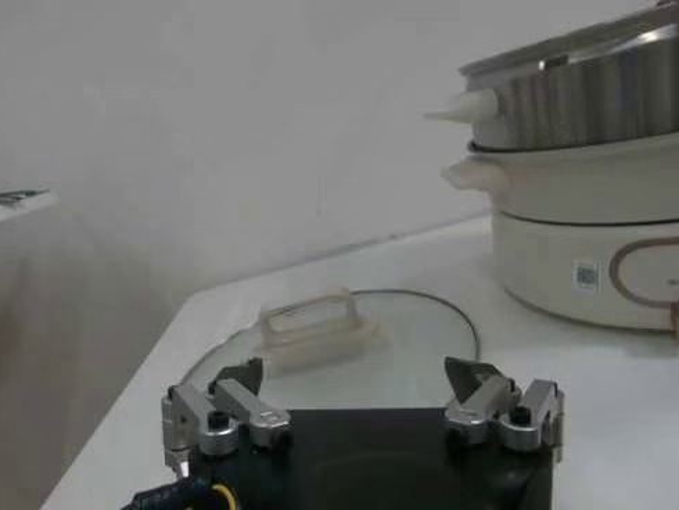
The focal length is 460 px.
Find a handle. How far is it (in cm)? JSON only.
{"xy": [473, 107], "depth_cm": 36.6}
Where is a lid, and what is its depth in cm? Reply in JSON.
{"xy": [387, 374], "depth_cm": 38.3}
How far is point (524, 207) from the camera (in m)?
0.374
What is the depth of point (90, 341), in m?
0.799
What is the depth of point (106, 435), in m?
0.408
